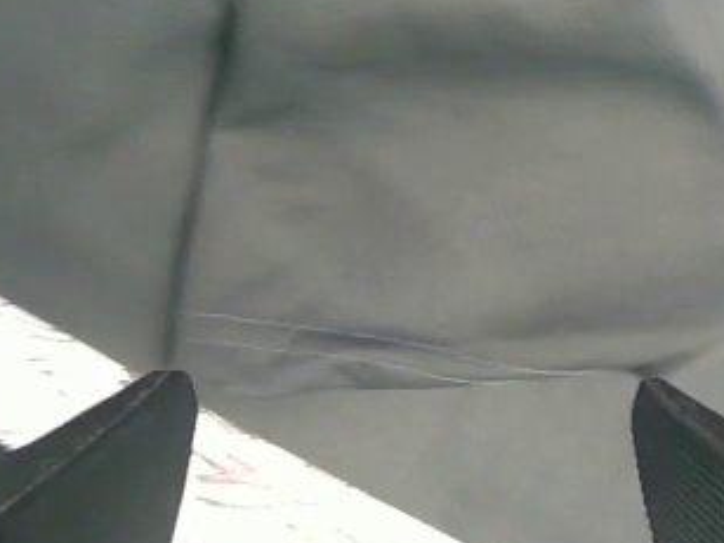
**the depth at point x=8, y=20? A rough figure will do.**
approximately 18 cm

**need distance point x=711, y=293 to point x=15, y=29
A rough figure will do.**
approximately 18 cm

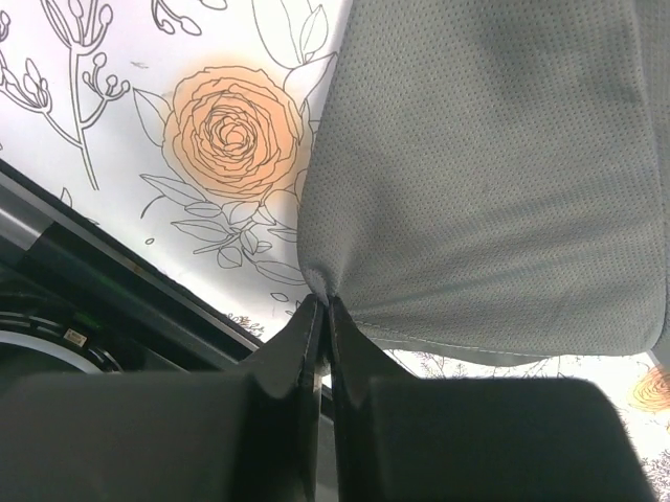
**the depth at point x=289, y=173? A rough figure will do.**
approximately 12 cm

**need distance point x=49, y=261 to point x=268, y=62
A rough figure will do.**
approximately 10 cm

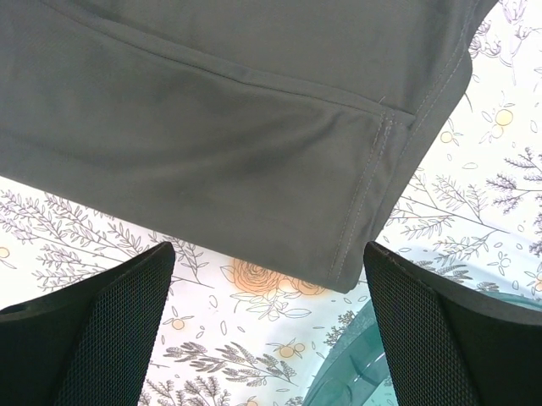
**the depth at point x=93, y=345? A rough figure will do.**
approximately 8 cm

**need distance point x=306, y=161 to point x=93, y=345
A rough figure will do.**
approximately 17 cm

